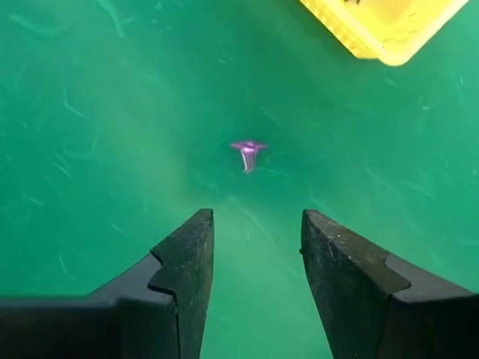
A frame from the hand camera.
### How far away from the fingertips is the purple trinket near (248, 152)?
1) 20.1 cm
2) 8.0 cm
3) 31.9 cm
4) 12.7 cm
4)

